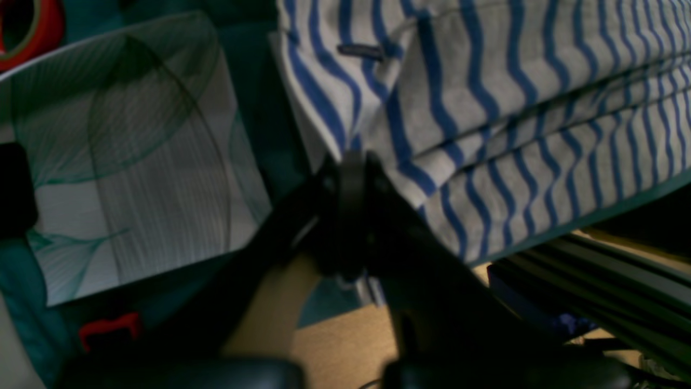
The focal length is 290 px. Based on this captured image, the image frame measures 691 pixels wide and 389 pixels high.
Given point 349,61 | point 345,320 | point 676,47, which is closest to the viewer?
point 349,61

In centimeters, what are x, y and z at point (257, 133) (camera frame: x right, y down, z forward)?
(-5.1, -3.5, 16.0)

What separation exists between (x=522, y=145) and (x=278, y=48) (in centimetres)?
15.8

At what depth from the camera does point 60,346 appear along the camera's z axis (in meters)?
0.158

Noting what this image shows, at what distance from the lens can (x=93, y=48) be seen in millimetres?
125

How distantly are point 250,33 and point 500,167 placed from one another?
0.165 metres

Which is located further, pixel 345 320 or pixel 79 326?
pixel 345 320

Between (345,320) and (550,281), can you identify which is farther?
(345,320)

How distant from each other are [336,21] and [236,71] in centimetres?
5.7

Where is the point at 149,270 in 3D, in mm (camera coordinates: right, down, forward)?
(-109, 40, 158)

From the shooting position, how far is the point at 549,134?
0.189 metres

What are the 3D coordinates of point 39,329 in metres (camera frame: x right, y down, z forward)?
(-0.168, 0.071, 0.154)

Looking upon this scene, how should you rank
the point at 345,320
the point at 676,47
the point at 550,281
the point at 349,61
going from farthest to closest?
the point at 345,320
the point at 550,281
the point at 676,47
the point at 349,61

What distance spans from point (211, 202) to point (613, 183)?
0.865ft

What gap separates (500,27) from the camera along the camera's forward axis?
167 mm

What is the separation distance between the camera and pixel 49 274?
145 millimetres

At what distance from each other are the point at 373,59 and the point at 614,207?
0.207 meters

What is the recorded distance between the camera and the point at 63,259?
0.482 ft

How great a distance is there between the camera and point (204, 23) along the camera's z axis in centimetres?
13.5

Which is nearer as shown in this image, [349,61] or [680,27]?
[349,61]

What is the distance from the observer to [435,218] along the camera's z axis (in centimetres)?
18.3

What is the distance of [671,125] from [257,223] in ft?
0.963

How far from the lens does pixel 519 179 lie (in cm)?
19.1
